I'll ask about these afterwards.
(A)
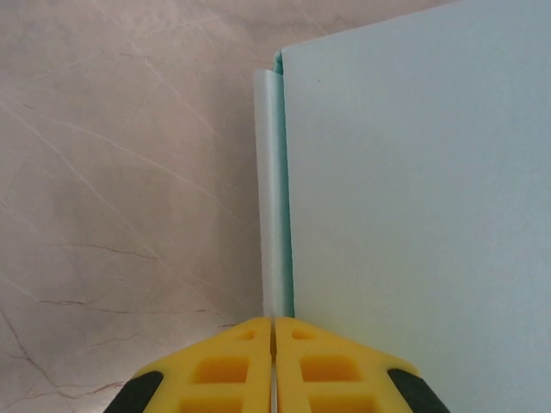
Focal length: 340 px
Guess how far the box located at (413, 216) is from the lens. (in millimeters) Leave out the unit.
80
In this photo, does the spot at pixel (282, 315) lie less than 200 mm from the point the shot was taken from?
yes
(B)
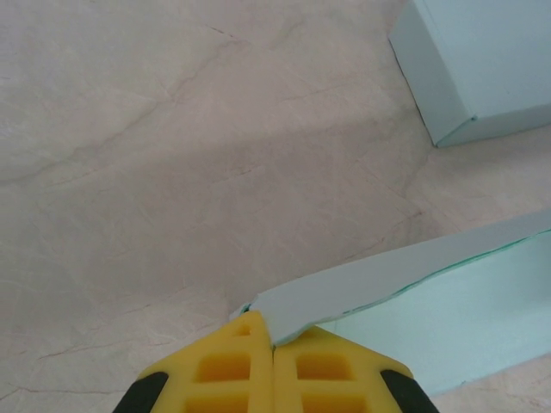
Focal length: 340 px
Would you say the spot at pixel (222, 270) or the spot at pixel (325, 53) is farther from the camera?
spot at pixel (325, 53)
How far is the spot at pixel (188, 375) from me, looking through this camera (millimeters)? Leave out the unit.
62
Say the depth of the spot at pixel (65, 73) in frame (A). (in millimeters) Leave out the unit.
95
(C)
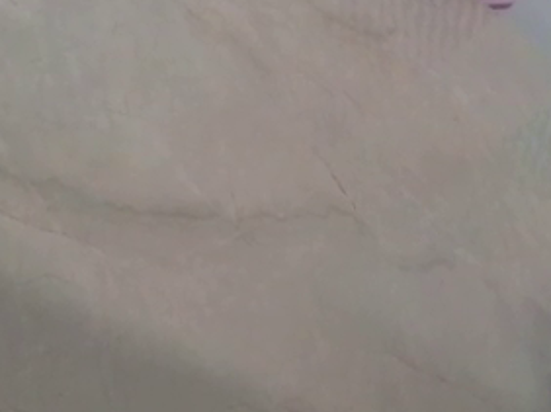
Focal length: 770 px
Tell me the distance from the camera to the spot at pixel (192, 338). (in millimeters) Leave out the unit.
231
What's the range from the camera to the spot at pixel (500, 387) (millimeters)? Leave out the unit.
328
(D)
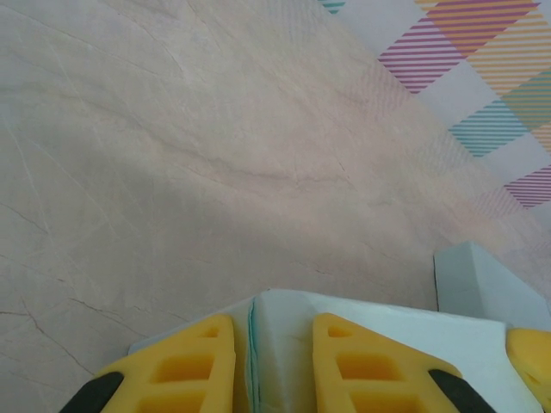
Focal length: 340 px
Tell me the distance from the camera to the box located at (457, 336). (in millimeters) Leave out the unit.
130
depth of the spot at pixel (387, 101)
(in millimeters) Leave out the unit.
443
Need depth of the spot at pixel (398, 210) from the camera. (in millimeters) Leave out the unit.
347
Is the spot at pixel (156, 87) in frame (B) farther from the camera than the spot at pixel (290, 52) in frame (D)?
no
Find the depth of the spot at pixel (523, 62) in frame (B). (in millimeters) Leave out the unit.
235
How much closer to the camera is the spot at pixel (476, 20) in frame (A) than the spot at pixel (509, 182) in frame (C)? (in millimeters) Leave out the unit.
356
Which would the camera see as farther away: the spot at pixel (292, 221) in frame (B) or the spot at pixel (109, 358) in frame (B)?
spot at pixel (292, 221) in frame (B)
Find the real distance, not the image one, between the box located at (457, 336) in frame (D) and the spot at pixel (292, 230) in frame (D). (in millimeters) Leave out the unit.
133
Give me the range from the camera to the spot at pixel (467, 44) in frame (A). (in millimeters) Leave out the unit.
74
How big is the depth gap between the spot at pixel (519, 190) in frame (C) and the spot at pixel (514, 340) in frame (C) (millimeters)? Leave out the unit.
78
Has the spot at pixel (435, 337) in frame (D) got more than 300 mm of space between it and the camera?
no
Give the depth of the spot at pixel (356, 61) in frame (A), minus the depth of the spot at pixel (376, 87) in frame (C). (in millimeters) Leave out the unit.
-303
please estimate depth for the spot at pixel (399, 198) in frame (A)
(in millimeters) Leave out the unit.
81
